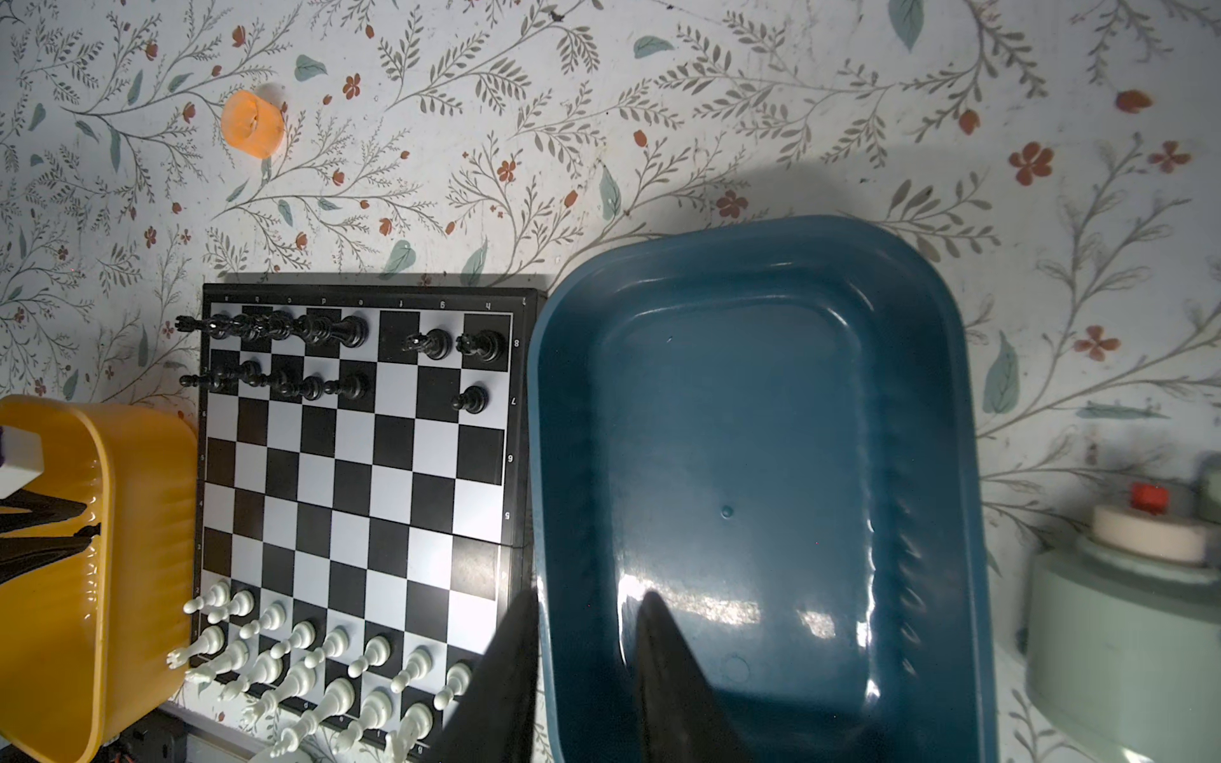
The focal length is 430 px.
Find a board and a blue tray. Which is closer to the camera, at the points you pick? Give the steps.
Board: at (366, 501), depth: about 28.2 cm
Blue tray: at (757, 472), depth: about 22.2 cm
Depths: 22.2 < 28.2
Closer to the camera: blue tray
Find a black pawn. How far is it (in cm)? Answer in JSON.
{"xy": [472, 401], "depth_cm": 24.5}
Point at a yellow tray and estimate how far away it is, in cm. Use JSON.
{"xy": [133, 568], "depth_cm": 30.3}
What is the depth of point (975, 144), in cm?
19.7
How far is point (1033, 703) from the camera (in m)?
0.172
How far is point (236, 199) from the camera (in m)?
0.340
